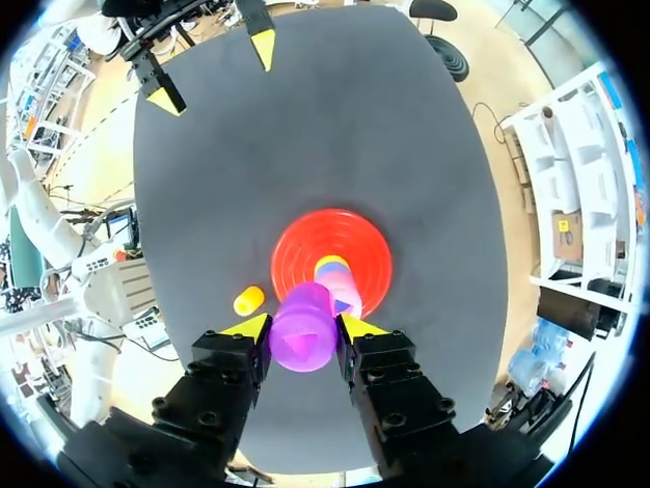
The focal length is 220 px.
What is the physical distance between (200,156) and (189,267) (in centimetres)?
19.1

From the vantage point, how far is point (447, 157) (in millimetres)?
303

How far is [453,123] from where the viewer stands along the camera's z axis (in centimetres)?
29.7

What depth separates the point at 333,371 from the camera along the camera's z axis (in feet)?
1.084

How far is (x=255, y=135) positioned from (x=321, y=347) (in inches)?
12.81

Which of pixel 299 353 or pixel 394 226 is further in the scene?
pixel 394 226

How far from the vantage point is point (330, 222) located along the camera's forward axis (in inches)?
11.55

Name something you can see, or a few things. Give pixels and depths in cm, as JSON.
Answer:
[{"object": "purple cylinder", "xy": [301, 329], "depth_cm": 8.4}, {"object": "orange cylinder", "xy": [248, 300], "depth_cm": 27.5}]

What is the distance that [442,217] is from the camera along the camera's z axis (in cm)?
31.1

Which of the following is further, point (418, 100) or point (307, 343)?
point (418, 100)

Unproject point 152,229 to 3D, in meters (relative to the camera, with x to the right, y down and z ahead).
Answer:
(-0.320, -0.024, 0.316)

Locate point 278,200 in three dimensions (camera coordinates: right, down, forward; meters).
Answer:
(-0.067, -0.063, 0.312)

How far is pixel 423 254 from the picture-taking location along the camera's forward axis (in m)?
0.316

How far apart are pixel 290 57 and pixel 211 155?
0.770 feet

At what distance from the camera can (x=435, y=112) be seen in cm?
29.7

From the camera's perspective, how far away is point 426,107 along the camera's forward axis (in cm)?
29.7

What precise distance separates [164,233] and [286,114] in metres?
0.294

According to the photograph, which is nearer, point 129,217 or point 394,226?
point 394,226
